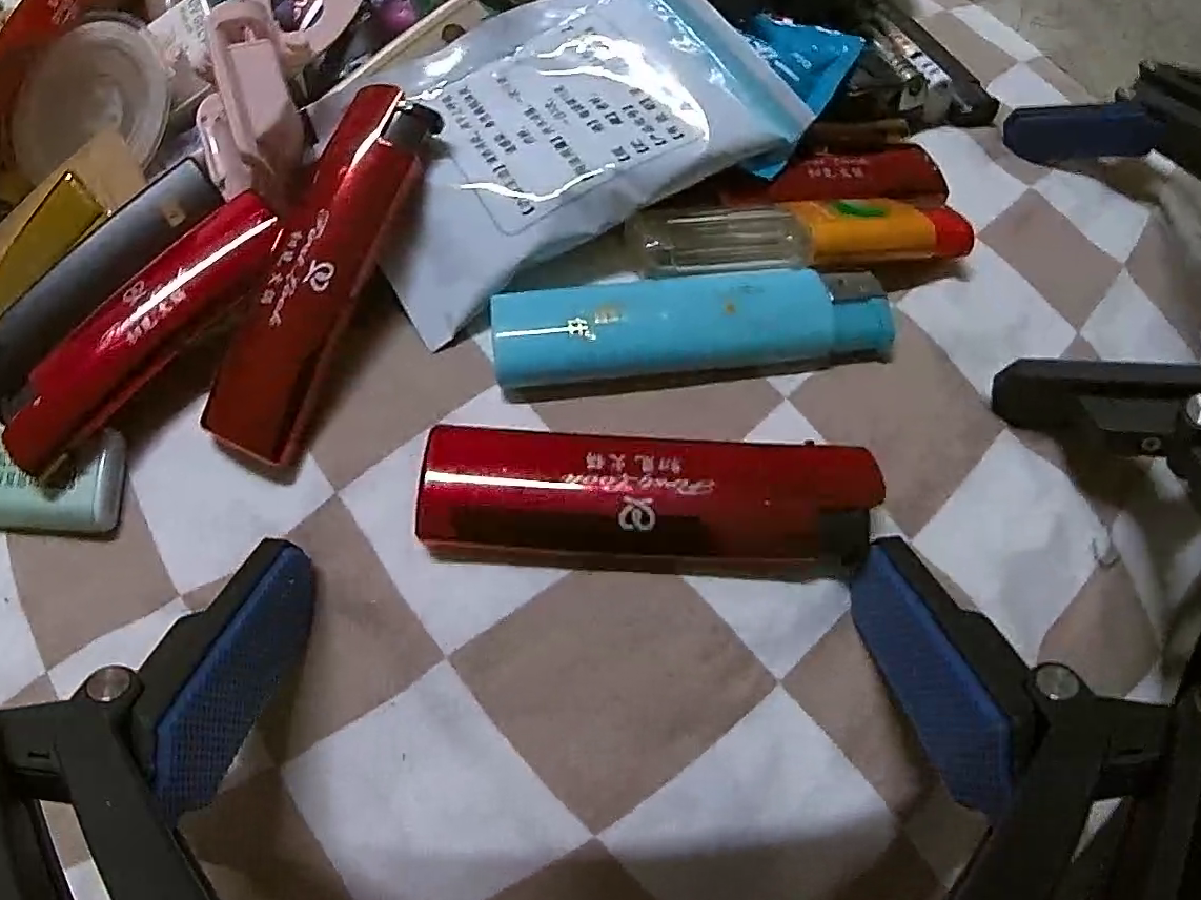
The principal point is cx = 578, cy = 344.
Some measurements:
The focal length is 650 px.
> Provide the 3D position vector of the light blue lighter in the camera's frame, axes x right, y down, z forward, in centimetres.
(-0.2, -0.5, 11.8)
